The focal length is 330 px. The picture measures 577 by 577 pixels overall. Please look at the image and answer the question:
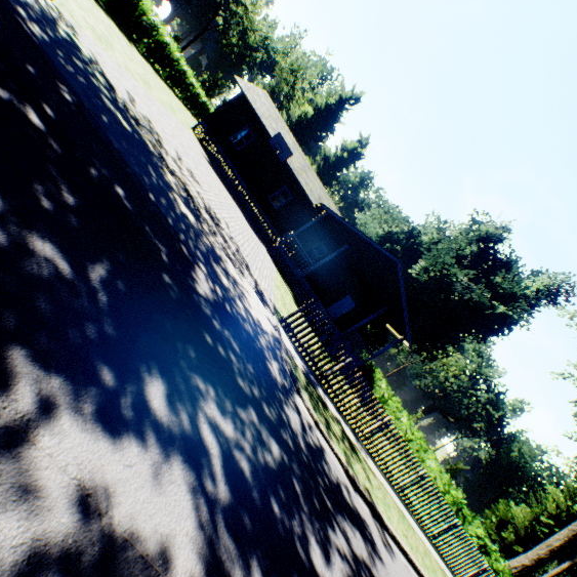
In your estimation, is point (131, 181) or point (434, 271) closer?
point (131, 181)

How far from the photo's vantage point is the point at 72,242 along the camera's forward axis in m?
3.14

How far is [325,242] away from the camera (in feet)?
84.4

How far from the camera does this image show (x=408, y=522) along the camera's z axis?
991cm

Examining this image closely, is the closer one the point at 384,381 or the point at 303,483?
the point at 303,483

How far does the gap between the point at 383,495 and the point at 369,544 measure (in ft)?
11.1

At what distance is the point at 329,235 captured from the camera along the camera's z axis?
84.1 ft

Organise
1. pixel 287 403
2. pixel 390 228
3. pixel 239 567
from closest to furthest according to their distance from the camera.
pixel 239 567 → pixel 287 403 → pixel 390 228

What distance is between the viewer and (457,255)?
127 ft

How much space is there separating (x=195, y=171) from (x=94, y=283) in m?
11.3

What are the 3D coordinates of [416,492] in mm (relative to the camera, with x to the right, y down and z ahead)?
(4497, 7149, 11618)

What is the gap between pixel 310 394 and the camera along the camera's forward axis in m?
8.05

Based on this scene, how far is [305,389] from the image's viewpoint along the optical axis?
26.0ft

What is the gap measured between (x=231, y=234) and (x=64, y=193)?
868cm

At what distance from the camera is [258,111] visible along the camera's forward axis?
2283cm

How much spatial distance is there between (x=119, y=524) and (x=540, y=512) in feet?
253

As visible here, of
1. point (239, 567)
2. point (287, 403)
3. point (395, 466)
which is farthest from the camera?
point (395, 466)

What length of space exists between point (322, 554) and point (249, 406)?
6.38 feet

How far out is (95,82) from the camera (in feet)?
23.2

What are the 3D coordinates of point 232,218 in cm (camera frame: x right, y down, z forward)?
(-258, -320, 1496)

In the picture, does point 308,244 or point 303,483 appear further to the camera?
point 308,244

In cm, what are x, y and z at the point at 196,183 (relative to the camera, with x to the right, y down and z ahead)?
(-329, -374, 1165)

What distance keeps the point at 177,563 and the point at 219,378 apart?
7.24 ft
